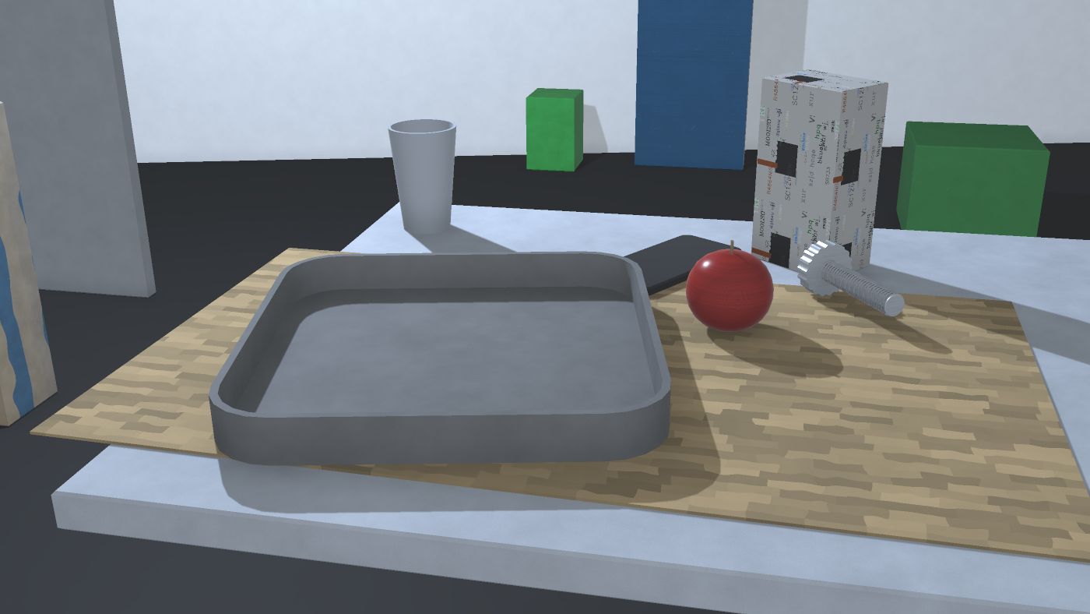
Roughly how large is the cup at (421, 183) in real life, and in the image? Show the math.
Physical size ~ 12.4 cm
Endpoints: (421, 118), (421, 234)
Size in pixels = 234 - 118 = 116 px
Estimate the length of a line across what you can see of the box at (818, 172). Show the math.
Physical size ~ 11.0 cm
Endpoints: (757, 166), (878, 178)
Size in pixels = sqrt((878 - 757)**2 + (178 - 166)**2) = 122 px
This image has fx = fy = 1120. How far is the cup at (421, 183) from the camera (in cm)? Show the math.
Distance = focal length * physical size / size in pixels = 1120 * 12.4 / 116 = 119.7 cm
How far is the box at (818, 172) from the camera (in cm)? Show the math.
Distance = focal length * physical size / size in pixels = 1120 * 11.0 / 122 = 101.0 cm
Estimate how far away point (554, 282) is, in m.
1.002
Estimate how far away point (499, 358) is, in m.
0.859
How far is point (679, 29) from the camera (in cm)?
397.3
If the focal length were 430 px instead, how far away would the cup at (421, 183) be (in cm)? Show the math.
Distance = focal length * physical size / size in pixels = 430 * 12.4 / 116 = 46.0 cm
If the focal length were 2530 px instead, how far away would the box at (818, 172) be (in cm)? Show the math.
Distance = focal length * physical size / size in pixels = 2530 * 11.0 / 122 = 228.1 cm
